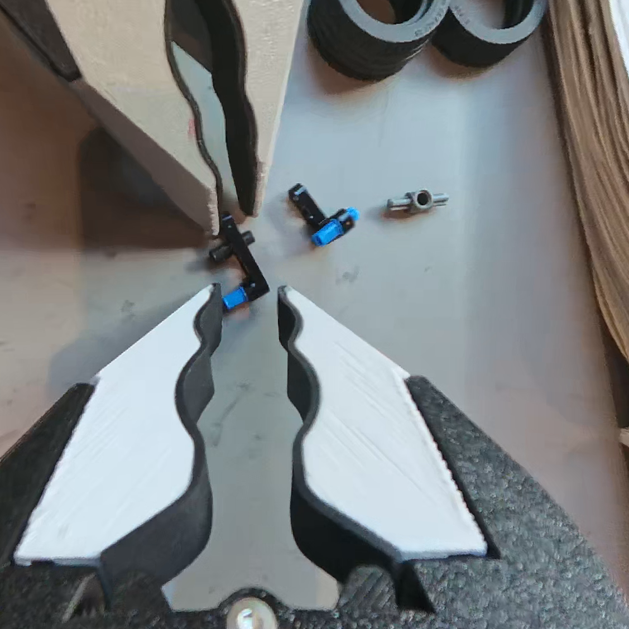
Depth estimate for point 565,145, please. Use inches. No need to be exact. roughly 8 inches
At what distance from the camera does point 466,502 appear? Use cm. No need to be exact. roughly 7 centimeters
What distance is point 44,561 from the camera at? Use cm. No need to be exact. roughly 6 centimeters
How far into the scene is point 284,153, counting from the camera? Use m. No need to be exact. roughly 0.17 meters
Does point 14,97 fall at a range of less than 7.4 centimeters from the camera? nope
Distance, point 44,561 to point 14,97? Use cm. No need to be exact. roughly 15 centimeters
